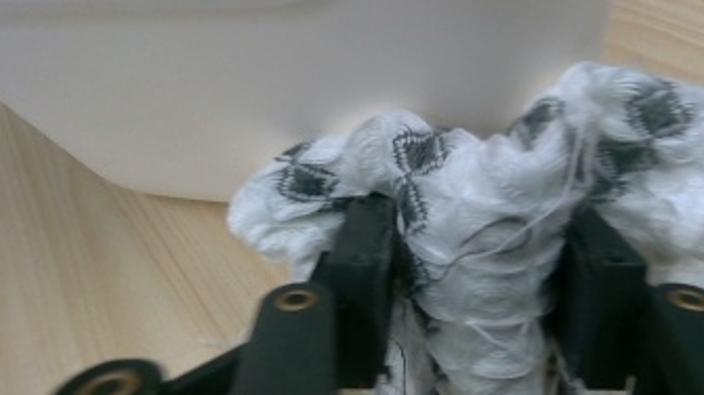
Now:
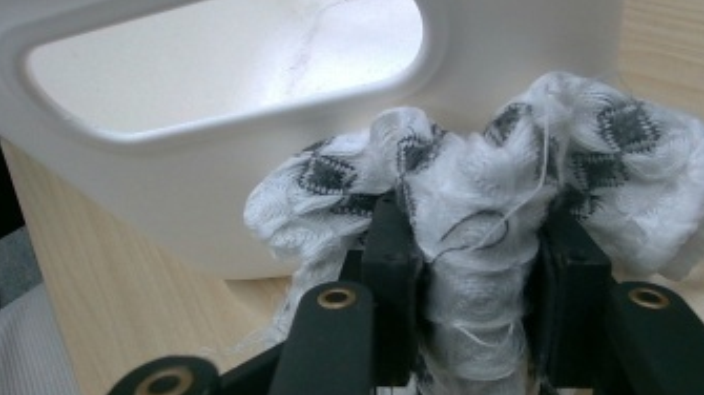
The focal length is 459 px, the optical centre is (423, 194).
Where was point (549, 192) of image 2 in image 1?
moved
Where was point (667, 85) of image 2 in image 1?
[653, 63]
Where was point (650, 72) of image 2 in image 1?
[635, 47]
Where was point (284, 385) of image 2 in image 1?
on the gripper
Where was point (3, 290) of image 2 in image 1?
out of view
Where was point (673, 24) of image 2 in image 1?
out of view
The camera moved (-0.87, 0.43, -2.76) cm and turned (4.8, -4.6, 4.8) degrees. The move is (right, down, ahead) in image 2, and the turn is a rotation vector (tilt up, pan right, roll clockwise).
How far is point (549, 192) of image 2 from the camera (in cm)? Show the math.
Same point in image 1: it moved, so can't triangulate
Depth by eye ≈ 7.9 cm
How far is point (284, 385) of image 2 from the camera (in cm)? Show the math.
Same point in image 1: it moves with the camera, so can't triangulate
Depth by eye ≈ 5.2 cm
